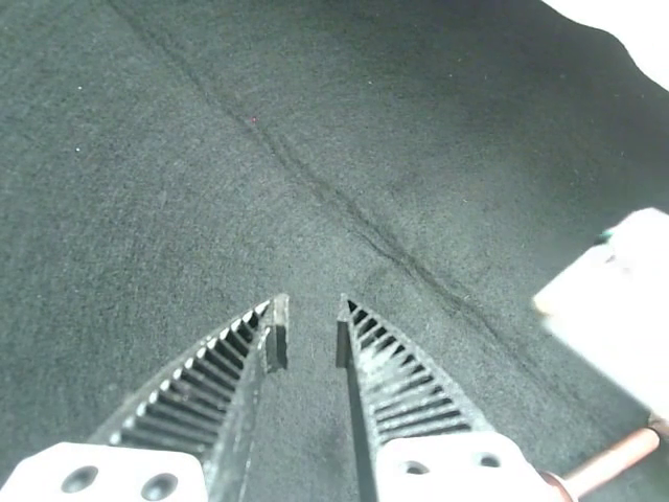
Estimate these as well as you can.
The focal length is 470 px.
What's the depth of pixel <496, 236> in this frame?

approx. 24.5 centimetres

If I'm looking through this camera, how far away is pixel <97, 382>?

approx. 16.4 centimetres

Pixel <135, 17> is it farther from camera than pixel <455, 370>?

yep

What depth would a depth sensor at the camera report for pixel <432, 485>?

approx. 7.3 centimetres

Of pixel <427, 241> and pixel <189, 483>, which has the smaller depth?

pixel <189, 483>

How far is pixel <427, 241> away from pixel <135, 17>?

approx. 20.0 centimetres

